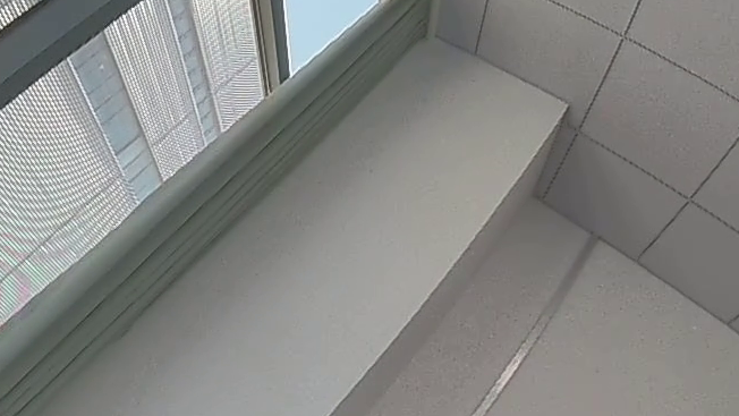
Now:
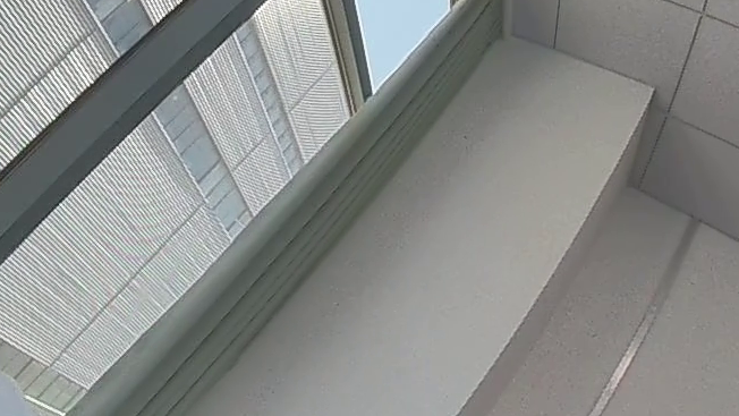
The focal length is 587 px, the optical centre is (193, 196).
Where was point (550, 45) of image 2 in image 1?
[471, 51]
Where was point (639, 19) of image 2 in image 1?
[562, 35]
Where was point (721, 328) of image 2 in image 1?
[610, 342]
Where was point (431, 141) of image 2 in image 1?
[343, 130]
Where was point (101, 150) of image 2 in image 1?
[0, 98]
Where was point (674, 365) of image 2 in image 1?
[561, 374]
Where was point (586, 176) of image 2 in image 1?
[491, 181]
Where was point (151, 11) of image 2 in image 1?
out of view
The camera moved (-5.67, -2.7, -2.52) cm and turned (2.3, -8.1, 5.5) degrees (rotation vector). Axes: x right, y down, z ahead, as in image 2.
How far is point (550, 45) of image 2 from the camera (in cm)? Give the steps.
Same point in image 1: (471, 51)
Lens distortion: too large to triangulate
Estimated depth: about 247.5 cm
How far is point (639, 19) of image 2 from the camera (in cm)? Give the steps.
Same point in image 1: (562, 35)
Lens distortion: too large to triangulate
Estimated depth: about 199.1 cm
